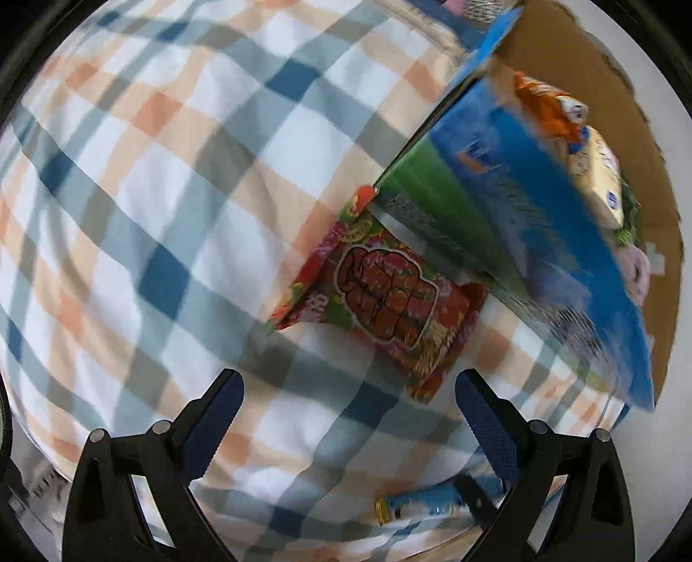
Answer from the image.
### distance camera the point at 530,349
20.0cm

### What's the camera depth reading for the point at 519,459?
5.5cm

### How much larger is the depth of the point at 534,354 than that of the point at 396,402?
3.5cm

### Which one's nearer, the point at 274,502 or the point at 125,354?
the point at 125,354

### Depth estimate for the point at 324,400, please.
15.5cm

